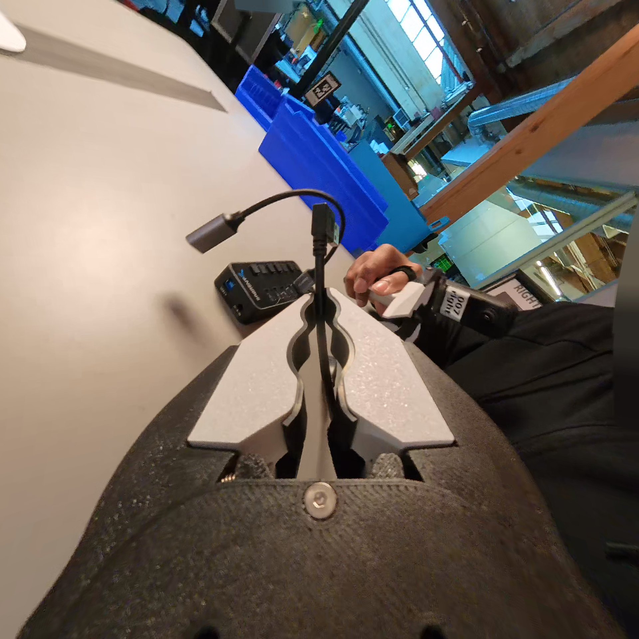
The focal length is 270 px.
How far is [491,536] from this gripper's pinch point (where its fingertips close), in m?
0.123

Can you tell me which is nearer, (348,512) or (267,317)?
(348,512)

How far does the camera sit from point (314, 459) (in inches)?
8.10

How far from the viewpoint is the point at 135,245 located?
0.197 m

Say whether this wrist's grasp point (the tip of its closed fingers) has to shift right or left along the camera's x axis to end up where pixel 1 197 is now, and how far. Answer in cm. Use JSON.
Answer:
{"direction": "left", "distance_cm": 17.8}

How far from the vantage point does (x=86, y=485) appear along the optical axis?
11.3cm

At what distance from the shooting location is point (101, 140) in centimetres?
22.9

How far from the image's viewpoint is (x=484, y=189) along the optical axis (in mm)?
1558

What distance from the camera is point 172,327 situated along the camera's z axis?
182mm

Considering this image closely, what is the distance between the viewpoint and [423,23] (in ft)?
15.494

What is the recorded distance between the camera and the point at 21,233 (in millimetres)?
147

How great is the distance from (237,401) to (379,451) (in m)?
0.040

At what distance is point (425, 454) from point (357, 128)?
20.070 feet

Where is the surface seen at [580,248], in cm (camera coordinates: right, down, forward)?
(414.0, -112.0, 424.5)

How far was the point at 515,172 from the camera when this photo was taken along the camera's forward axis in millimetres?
1498

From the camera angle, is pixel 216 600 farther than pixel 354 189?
No

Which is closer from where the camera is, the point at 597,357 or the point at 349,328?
the point at 349,328

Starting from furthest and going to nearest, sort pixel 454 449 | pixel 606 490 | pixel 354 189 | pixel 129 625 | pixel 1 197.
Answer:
pixel 354 189 > pixel 606 490 > pixel 1 197 > pixel 454 449 > pixel 129 625

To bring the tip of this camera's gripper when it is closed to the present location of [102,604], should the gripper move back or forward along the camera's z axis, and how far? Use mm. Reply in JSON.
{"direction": "back", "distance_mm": 113}

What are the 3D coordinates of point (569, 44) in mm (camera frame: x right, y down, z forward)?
(3000, -3299, 3212)

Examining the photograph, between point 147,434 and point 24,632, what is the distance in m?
0.032

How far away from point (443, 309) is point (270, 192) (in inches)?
12.88

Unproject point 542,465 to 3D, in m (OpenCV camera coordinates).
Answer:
(0.215, 0.140, 0.259)

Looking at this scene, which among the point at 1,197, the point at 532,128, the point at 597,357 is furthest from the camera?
the point at 532,128

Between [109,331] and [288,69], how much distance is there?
5.496 meters

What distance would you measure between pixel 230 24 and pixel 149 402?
200.2cm

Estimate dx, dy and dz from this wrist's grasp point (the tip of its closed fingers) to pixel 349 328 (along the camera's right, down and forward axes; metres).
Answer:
(0.012, 0.019, -0.050)
